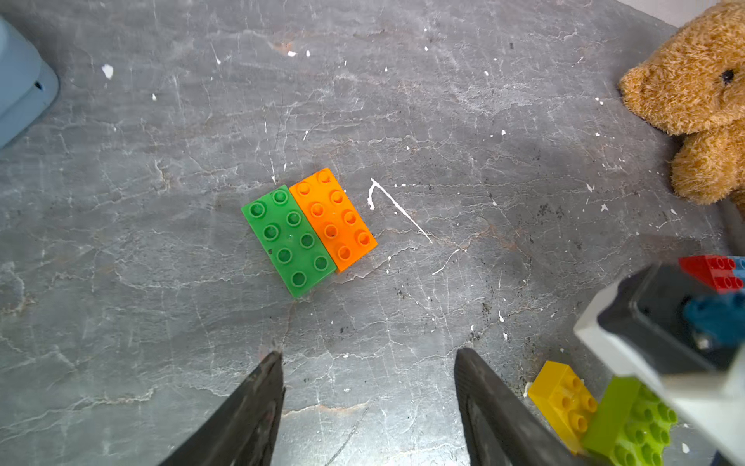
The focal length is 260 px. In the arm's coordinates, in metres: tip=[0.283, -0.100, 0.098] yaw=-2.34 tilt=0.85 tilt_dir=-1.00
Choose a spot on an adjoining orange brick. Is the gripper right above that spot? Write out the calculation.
Adjoining orange brick: pixel (327, 207)
Where the gripper would land: (339, 349)
Offset right in the picture ≈ -0.015 m
Offset up in the picture ≈ 0.084 m
Picture right, in the arm's axes = (cos(yaw), sin(yaw)) = (cos(-2.34), sin(-2.34)) = (-0.696, -0.718)
Picture up, in the arm's axes = (-sin(yaw), cos(yaw)) = (0.718, -0.696)
Move = offset right * picture right + offset up * picture up = -0.015 * (-0.696, -0.718) + 0.084 * (0.718, -0.696) = (0.071, -0.048) m
Goal = tip + move = (0.283, -0.100) + (0.071, -0.048) = (0.354, -0.148) m
Length of the move = sqrt(0.071^2 + (-0.048)^2) = 0.086 m
Lined up (within 0.02 m)? 0.086 >= 0.02, so no
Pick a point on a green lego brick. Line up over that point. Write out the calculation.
Green lego brick: pixel (293, 246)
Where the gripper would land: (339, 349)
Offset right in the picture ≈ -0.034 m
Offset up in the picture ≈ 0.057 m
Picture right, in the arm's axes = (cos(yaw), sin(yaw)) = (cos(-2.34), sin(-2.34)) = (-0.696, -0.718)
Picture up, in the arm's axes = (-sin(yaw), cos(yaw)) = (0.718, -0.696)
Move = offset right * picture right + offset up * picture up = -0.034 * (-0.696, -0.718) + 0.057 * (0.718, -0.696) = (0.065, -0.015) m
Goal = tip + move = (0.283, -0.100) + (0.065, -0.015) = (0.348, -0.115) m
Length of the move = sqrt(0.065^2 + (-0.015)^2) = 0.067 m
Already lined up (within 0.02 m)? 0.067 >= 0.02, so no
